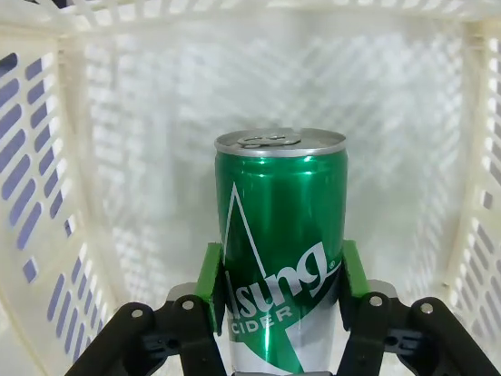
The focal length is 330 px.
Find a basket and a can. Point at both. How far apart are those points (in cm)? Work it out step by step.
Basket: at (118, 54), depth ~ 15.3 cm
Can: at (281, 177), depth ~ 10.7 cm
Offset across the image ~ 10.0 cm
Depth offset = 15.3 - 10.7 = 4.6 cm
Straight-line distance = sqrt(offset across the image**2 + depth offset**2) = sqrt(10.0**2 + 4.6**2) = 11.0 cm
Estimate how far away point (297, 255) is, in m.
0.112
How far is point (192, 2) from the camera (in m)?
0.125
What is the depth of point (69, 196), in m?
0.156
